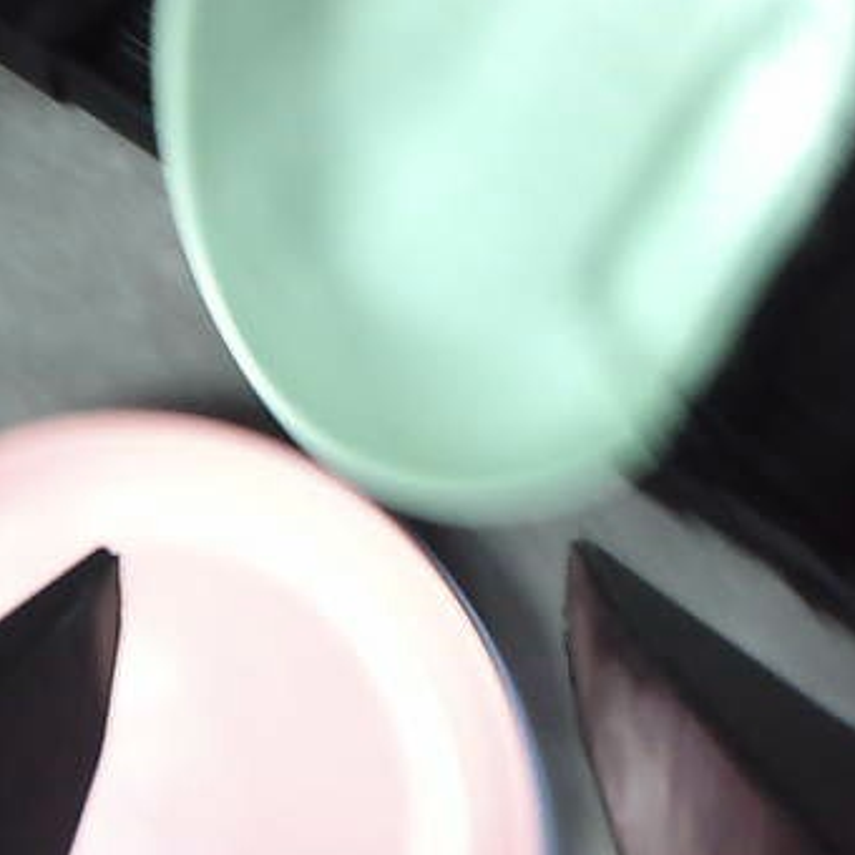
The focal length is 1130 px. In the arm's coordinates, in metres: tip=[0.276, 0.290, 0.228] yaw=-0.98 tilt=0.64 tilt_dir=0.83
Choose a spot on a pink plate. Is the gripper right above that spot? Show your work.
Pink plate: pixel (320, 755)
Where the gripper would land: (446, 591)
Offset right in the image: about -0.036 m
Offset up in the image: about -0.043 m
Image right, in the arm's axes = (cos(yaw), sin(yaw)) = (cos(-0.98), sin(-0.98)) = (0.557, -0.830)
Image up, in the arm's axes = (-sin(yaw), cos(yaw)) = (0.830, 0.557)
Move = offset right * image right + offset up * image up = -0.036 * (0.557, -0.830) + (-0.043) * (0.830, 0.557) = (-0.056, 0.006) m
Goal = tip + move = (0.276, 0.290) + (-0.056, 0.006) = (0.220, 0.296) m
Distance to move = sqrt((-0.056)^2 + 0.006^2) = 0.056 m
Lined up (within 0.02 m)? 0.056 >= 0.02, so no
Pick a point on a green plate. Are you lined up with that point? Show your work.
Green plate: pixel (521, 1)
Where the gripper would land: (446, 591)
Offset right in the image: about 0.021 m
Offset up in the image: about 0.136 m
Image right, in the arm's axes = (cos(yaw), sin(yaw)) = (cos(-0.98), sin(-0.98)) = (0.557, -0.830)
Image up, in the arm's axes = (-sin(yaw), cos(yaw)) = (0.830, 0.557)
Move = offset right * image right + offset up * image up = 0.021 * (0.557, -0.830) + 0.136 * (0.830, 0.557) = (0.125, 0.058) m
Goal = tip + move = (0.276, 0.290) + (0.125, 0.058) = (0.401, 0.348) m
Distance to move = sqrt(0.125^2 + 0.058^2) = 0.138 m
Lined up (within 0.02 m)? 0.138 >= 0.02, so no
